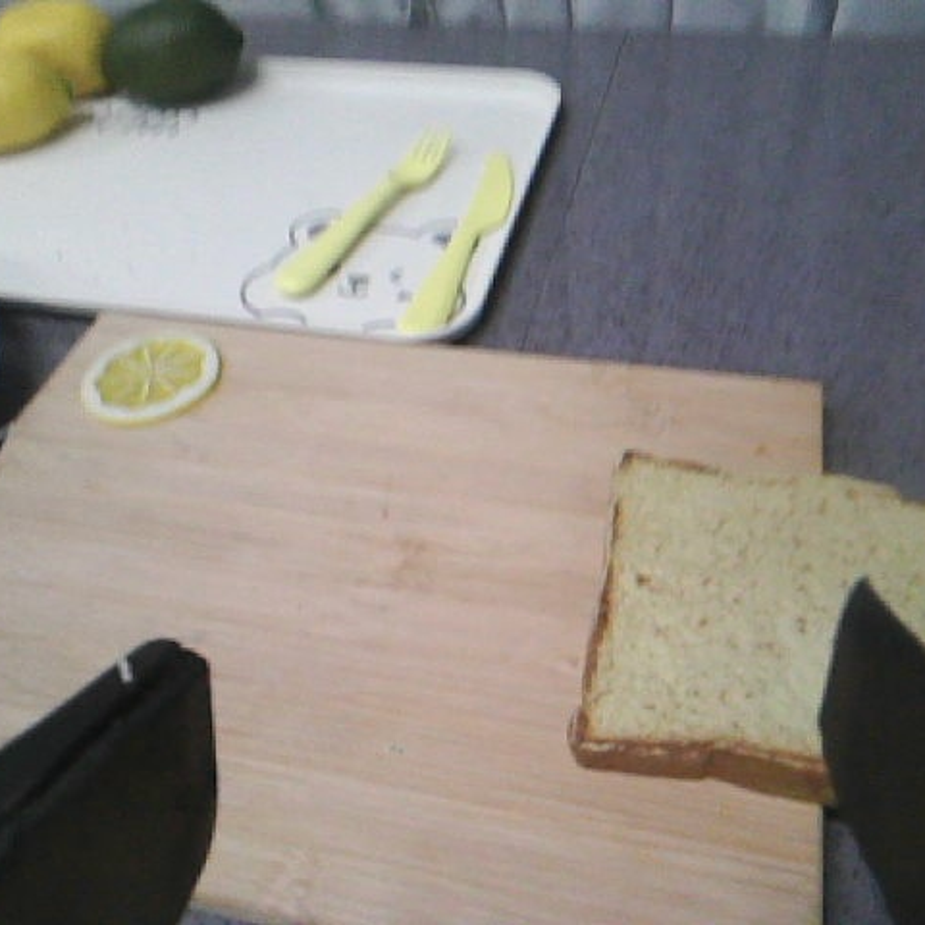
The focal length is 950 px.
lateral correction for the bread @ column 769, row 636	right
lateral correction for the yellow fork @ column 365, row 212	7.3 centimeters left
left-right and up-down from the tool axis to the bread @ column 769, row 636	8.2 centimeters right, 9.0 centimeters down
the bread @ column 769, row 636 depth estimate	29.5 centimeters
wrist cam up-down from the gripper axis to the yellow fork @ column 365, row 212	0.8 centimeters up
